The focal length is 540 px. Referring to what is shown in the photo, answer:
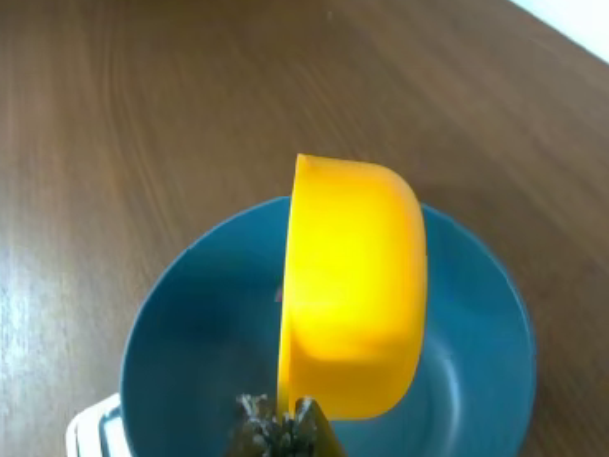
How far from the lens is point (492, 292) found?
0.232 m

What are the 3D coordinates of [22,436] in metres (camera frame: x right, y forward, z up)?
(-0.174, 0.323, -0.128)

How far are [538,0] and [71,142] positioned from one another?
469 mm

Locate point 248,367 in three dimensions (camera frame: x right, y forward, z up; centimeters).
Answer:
(-3.0, 28.4, -7.4)

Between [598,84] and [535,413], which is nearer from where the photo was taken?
[535,413]

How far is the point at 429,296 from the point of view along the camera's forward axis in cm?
26.9

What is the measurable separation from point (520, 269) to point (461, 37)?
276 mm

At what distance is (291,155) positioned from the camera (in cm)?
44.9

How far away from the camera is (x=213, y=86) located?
0.535 metres

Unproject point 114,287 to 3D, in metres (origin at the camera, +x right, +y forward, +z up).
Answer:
(-0.139, 0.388, -0.043)

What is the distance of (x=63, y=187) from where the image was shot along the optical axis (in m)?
0.470

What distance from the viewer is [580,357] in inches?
11.99

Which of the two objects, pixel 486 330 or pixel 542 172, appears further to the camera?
pixel 542 172

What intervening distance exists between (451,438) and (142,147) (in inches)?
14.50

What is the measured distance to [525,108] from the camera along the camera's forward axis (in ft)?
1.456

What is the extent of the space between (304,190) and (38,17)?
2.455 feet

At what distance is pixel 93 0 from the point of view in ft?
2.330

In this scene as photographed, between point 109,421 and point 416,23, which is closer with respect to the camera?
point 109,421

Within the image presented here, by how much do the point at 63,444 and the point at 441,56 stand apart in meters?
0.442

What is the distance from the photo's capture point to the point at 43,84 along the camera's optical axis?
59.0 cm

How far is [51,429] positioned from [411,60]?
42.6 centimetres

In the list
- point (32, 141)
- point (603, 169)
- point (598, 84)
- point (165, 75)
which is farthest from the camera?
point (165, 75)

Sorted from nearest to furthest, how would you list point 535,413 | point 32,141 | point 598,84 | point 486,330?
point 486,330 < point 535,413 < point 598,84 < point 32,141
